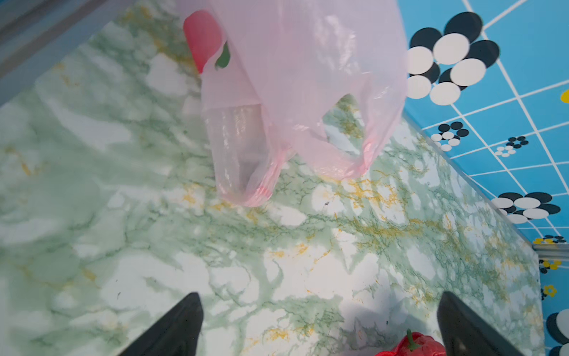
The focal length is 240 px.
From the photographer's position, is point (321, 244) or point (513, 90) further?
point (513, 90)

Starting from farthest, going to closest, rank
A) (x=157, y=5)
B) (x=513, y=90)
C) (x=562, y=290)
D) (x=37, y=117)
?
1. (x=562, y=290)
2. (x=513, y=90)
3. (x=157, y=5)
4. (x=37, y=117)

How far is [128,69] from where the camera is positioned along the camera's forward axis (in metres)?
0.279

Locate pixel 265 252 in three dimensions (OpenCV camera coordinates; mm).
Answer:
(-19, 84, 307)

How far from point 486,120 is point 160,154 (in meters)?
0.585

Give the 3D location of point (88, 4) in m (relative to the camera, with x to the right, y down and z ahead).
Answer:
(-0.210, -0.177, 0.289)

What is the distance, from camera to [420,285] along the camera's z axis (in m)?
0.412

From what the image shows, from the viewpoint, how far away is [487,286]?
50.3 cm

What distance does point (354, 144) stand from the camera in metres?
0.402

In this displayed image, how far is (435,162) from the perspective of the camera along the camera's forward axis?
50.0 centimetres

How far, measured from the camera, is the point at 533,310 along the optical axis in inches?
22.95

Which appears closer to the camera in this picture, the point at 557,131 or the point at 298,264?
the point at 298,264

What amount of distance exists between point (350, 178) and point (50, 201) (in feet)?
0.961

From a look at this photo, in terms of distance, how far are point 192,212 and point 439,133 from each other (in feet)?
1.780

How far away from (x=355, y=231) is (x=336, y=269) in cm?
6.3

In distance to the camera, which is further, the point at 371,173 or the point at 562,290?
the point at 562,290

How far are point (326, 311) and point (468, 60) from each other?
451 mm

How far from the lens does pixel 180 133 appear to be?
289 millimetres

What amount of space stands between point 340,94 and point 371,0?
0.233 feet

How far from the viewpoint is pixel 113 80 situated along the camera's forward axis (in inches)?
10.70

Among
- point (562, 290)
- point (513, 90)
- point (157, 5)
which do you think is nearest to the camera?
point (157, 5)

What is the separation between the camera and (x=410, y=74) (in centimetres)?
44.4

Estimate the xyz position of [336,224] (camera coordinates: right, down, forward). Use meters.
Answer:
(0.081, 0.064, 0.358)
